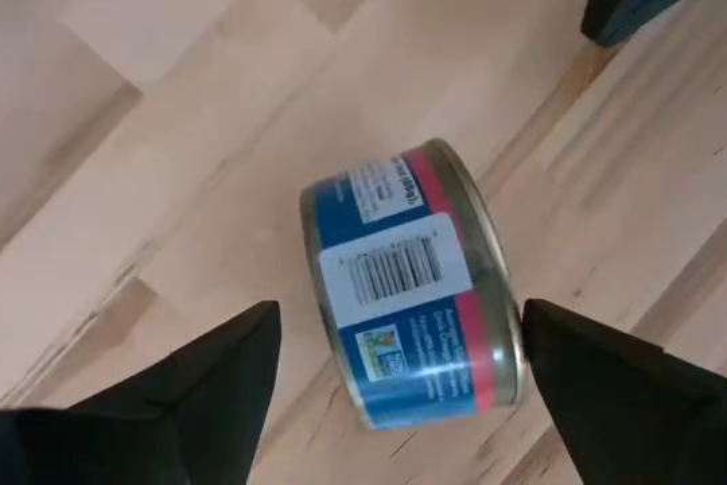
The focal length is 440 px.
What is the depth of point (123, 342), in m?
0.173
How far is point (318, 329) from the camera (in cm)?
18.1
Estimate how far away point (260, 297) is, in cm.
17.8
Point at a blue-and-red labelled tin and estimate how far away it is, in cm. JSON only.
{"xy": [404, 251], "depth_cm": 9.8}
